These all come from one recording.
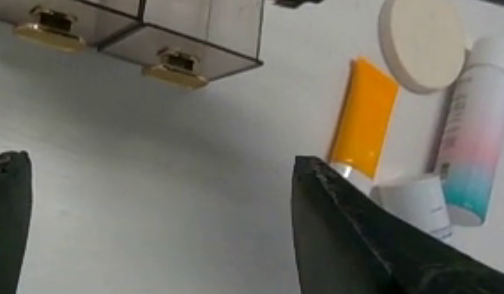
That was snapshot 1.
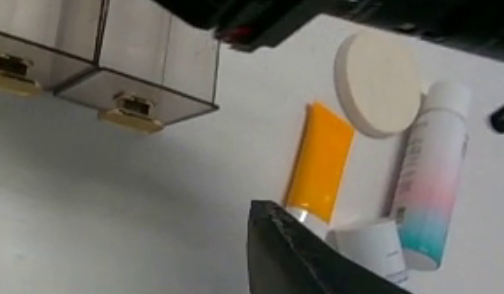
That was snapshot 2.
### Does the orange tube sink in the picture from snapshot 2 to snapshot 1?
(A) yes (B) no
(B) no

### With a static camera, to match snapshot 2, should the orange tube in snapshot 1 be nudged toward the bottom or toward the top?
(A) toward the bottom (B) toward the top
(A) toward the bottom

